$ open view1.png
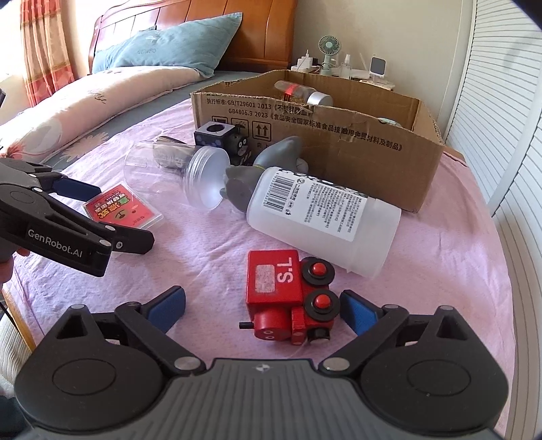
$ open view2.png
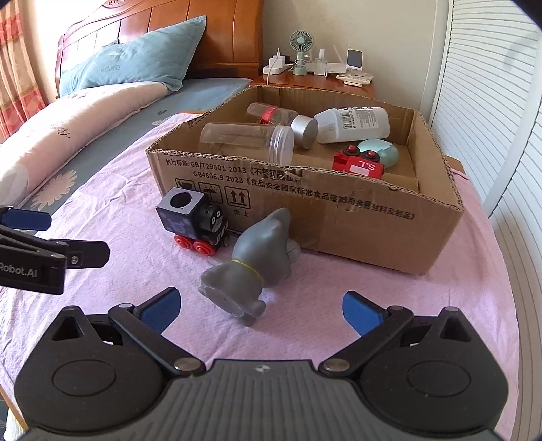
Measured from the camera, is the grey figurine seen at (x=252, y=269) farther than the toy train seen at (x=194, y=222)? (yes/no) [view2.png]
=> No.
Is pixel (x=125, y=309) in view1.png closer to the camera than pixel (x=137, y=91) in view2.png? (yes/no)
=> Yes.
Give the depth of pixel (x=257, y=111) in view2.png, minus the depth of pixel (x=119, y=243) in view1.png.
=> 0.147 m.
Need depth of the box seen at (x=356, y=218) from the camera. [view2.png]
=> Roughly 0.162 m.
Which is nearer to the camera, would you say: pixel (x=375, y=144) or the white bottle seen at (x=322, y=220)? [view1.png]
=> The white bottle seen at (x=322, y=220).
